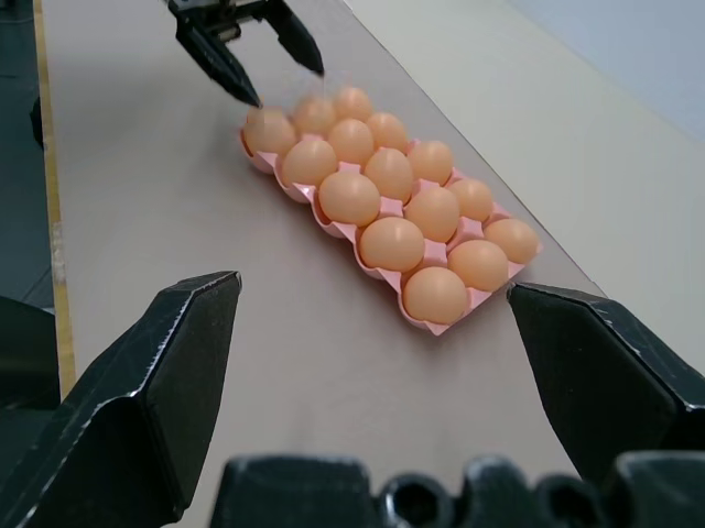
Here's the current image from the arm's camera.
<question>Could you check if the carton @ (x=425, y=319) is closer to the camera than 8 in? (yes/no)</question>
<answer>no</answer>
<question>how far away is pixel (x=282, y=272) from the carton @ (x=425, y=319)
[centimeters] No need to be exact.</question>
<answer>10 cm</answer>
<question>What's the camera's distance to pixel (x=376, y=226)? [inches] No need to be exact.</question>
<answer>11 in</answer>
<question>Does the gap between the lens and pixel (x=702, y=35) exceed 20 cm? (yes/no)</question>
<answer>yes</answer>
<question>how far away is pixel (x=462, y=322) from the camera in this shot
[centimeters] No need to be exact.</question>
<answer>30 cm</answer>
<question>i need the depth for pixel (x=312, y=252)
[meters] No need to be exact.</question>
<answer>0.32 m</answer>
